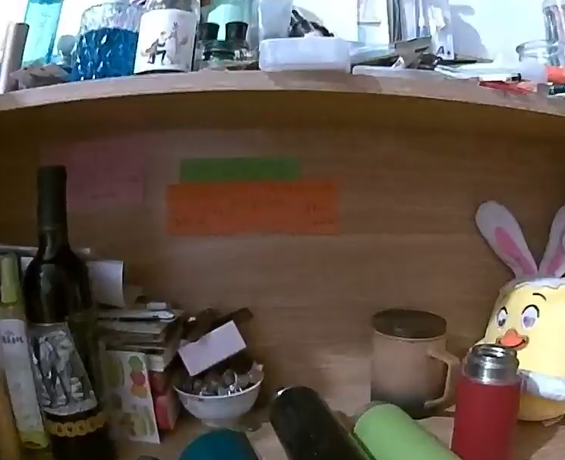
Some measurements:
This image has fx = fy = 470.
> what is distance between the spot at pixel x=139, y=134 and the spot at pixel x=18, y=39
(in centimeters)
It's about 21.4 cm.
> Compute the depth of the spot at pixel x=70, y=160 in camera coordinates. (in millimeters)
The spot at pixel x=70, y=160 sits about 555 mm away.
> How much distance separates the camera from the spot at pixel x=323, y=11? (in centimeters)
Depth: 57.0 cm.
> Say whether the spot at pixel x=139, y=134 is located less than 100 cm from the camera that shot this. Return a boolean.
true
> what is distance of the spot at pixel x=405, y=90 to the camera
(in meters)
Roughly 0.344 m.
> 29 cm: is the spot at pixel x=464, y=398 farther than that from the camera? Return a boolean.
true
